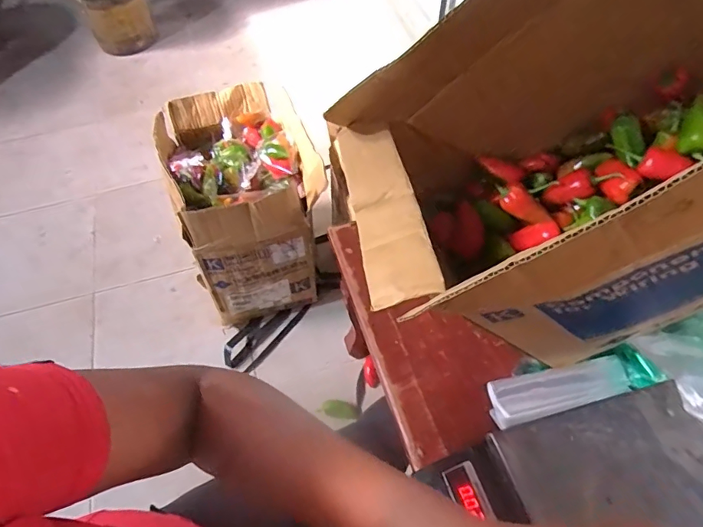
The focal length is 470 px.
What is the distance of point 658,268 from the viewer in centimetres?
41.7

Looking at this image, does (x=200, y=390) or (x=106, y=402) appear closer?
(x=106, y=402)

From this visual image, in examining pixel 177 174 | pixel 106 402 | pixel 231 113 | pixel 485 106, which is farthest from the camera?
pixel 231 113

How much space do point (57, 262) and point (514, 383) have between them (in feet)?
4.637

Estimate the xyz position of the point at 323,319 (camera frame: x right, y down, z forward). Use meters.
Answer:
(-0.077, 0.148, 1.232)

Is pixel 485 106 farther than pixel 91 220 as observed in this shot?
No

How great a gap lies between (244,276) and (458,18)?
0.736 m

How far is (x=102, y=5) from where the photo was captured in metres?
1.972

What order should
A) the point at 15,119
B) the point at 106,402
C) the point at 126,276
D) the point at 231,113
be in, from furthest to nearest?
the point at 15,119, the point at 126,276, the point at 231,113, the point at 106,402

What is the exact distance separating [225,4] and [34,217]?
1.363 metres

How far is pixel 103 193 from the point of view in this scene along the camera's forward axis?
156.0cm

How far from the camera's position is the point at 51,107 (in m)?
1.982

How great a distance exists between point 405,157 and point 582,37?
23.7cm

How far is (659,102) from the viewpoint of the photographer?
652mm

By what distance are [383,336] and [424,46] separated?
1.323 feet

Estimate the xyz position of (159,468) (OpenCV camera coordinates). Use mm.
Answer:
(-137, 146, 317)

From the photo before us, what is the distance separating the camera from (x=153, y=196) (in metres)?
1.455

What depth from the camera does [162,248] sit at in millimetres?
1401

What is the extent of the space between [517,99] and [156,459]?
23.41 inches

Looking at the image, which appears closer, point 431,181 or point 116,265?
point 431,181

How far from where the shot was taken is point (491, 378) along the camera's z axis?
677mm

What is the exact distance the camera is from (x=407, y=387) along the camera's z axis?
26.42 inches

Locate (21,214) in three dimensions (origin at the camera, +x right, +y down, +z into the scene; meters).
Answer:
(-1.119, -0.167, 1.507)
